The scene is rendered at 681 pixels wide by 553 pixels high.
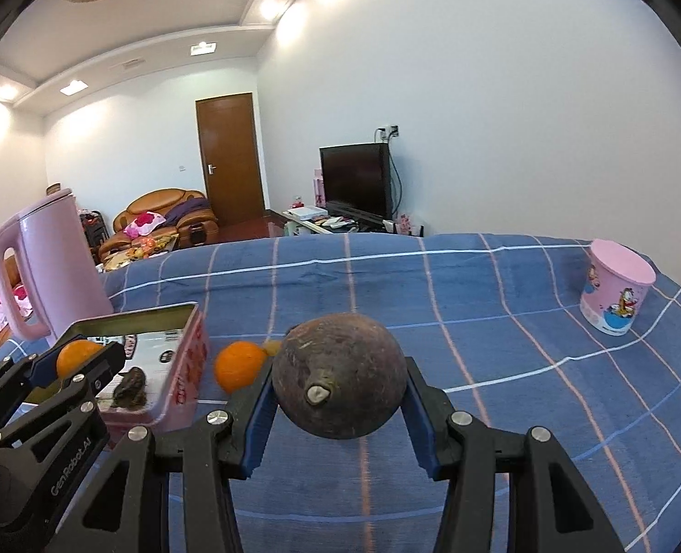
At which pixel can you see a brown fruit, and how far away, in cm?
[338,383], 8.0 cm

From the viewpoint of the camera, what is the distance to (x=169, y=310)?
0.258m

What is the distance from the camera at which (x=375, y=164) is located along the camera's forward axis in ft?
4.940

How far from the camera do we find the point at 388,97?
4.686 ft

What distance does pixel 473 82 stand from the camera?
930mm

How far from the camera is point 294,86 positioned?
97.12 inches

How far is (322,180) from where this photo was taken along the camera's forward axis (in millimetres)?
2077

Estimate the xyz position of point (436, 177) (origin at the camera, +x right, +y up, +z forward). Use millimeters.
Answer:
(494, 511, 1328)

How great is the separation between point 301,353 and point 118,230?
13.120 ft

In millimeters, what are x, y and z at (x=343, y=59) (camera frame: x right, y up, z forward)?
(26, 1640, 1653)

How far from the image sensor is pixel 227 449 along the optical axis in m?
0.061

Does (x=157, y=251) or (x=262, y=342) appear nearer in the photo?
(x=262, y=342)

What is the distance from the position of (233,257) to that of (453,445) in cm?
33.7

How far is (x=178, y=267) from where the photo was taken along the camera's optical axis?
1.140 ft

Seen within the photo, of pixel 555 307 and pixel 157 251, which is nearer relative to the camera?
pixel 555 307

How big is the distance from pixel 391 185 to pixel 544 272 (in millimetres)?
1304

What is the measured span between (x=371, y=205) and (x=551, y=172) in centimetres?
106.4

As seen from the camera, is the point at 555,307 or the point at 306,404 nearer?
the point at 306,404
